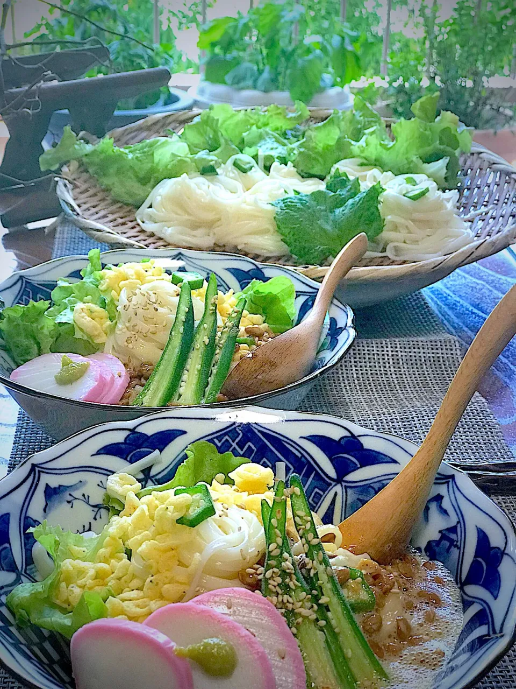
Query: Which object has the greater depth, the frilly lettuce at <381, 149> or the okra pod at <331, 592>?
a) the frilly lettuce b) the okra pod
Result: a) the frilly lettuce
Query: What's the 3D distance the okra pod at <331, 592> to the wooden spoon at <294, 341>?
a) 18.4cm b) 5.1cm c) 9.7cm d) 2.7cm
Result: a) 18.4cm
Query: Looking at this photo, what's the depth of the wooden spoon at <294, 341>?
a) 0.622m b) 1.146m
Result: a) 0.622m
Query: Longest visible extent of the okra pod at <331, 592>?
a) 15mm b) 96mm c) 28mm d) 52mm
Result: b) 96mm
